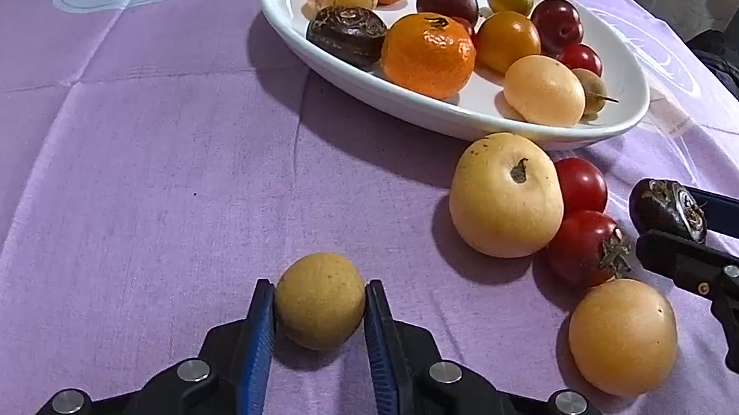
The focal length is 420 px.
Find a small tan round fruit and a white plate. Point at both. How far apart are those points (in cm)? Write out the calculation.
Small tan round fruit: pixel (320, 292), depth ~ 11.0 cm
White plate: pixel (472, 114), depth ~ 15.2 cm
Gap across the image ~ 8.1 cm
Depth gap = 15.2 - 11.0 = 4.2 cm
Straight-line distance = sqrt(gap across the image**2 + depth gap**2) = sqrt(8.1**2 + 4.2**2) = 9.1 cm
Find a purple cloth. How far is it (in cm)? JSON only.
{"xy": [73, 178], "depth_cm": 16.5}
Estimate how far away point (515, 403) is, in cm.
7.2
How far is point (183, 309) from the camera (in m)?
0.13
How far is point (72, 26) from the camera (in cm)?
26.3
